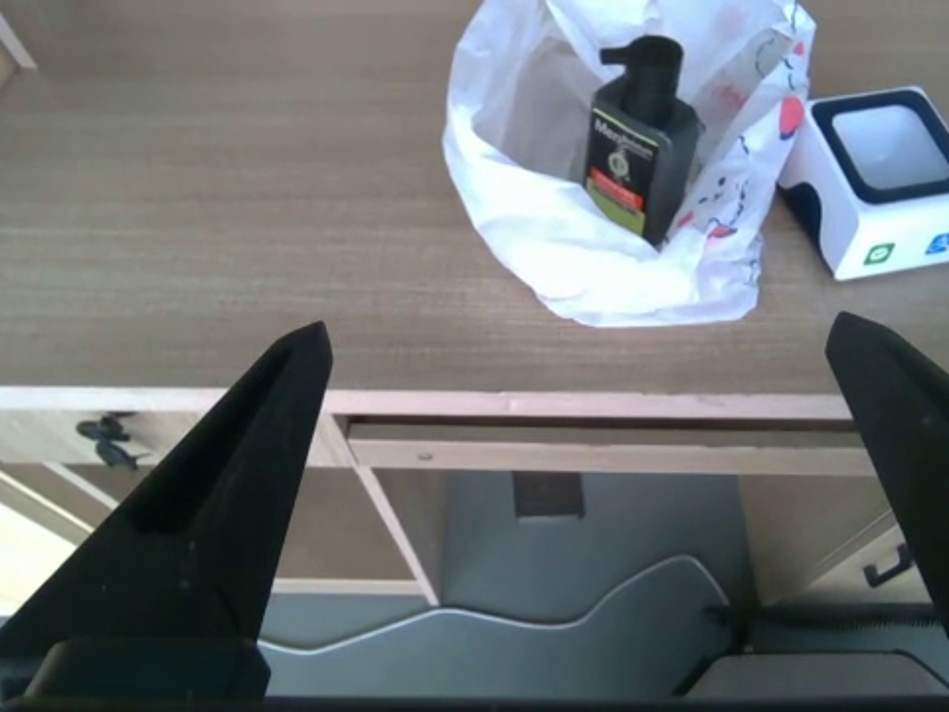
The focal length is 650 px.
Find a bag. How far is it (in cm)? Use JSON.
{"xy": [576, 218], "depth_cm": 36.0}
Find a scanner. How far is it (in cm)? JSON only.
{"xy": [888, 178], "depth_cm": 40.0}
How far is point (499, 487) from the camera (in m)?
1.083
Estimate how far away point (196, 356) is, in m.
0.394
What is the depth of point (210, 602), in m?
0.083
